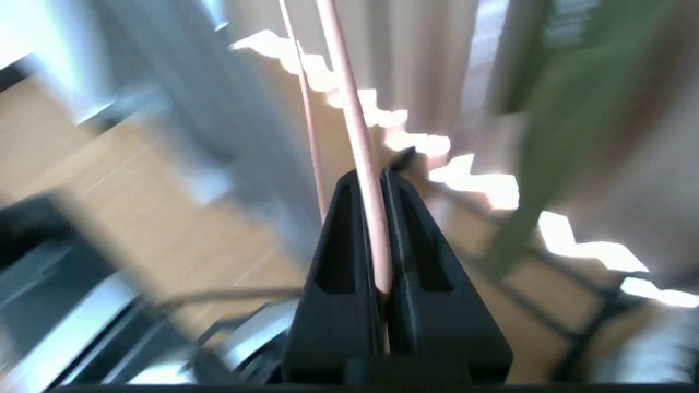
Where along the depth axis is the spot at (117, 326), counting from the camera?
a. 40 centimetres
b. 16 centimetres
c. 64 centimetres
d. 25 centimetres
a
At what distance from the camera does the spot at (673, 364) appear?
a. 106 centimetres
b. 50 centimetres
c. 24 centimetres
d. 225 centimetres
b
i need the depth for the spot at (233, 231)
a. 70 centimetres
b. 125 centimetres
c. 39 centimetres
b
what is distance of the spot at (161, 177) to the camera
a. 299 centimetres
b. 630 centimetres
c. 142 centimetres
c
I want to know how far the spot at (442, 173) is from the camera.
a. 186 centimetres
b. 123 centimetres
b
